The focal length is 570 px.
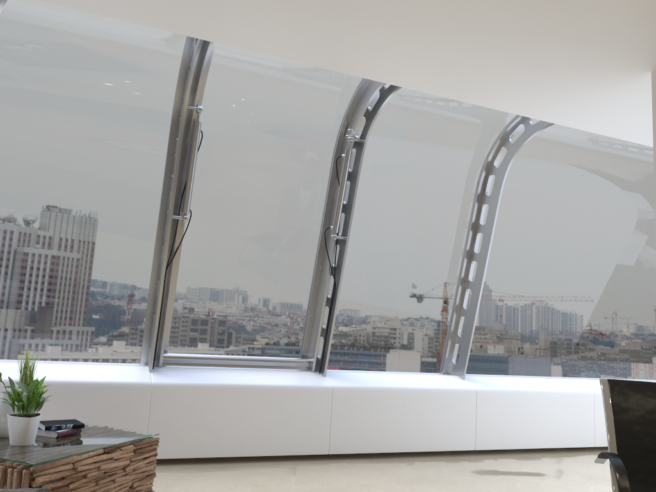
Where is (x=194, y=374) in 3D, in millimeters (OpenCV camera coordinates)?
(-1121, 1078, 4769)

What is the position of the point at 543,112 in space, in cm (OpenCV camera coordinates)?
(168, -104, 444)

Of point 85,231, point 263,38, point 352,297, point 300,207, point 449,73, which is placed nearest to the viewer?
point 263,38

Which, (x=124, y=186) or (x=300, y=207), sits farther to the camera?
(x=300, y=207)

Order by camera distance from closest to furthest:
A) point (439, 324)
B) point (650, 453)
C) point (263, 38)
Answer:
point (650, 453), point (263, 38), point (439, 324)

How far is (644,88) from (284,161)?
2846mm

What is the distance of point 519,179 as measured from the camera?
5965 millimetres

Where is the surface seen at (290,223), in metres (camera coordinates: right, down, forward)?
(-0.34, -0.20, 5.20)

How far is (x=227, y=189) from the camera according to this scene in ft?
16.2

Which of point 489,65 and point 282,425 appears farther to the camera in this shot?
point 282,425

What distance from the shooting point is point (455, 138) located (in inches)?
216

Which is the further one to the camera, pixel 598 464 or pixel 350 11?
pixel 598 464

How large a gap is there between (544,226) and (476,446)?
96.3 inches

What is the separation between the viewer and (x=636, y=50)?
11.3 feet

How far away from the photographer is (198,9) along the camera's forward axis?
10.7 ft

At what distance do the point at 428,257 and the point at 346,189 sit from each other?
118 cm

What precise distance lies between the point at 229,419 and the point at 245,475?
0.52m

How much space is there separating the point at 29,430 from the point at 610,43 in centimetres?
395

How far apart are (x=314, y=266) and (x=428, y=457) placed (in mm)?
2086

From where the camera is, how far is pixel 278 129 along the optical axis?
196 inches

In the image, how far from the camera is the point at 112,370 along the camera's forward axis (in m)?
4.56

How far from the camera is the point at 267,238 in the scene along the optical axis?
5146 millimetres

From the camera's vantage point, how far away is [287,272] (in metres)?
5.27
